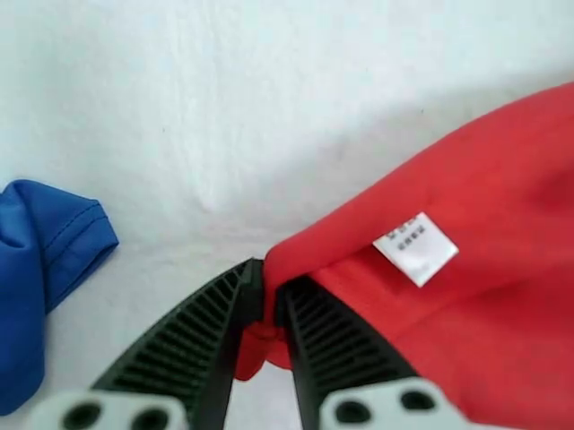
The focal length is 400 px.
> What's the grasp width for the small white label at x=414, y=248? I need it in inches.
0.7 inches.
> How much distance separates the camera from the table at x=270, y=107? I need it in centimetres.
15.0 centimetres.
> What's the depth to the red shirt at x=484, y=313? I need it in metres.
0.133 metres.
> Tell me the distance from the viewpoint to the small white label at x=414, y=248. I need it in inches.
5.0 inches.
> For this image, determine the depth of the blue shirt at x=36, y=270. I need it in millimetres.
144 millimetres.
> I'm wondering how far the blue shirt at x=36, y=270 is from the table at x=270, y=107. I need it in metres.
0.102 metres.
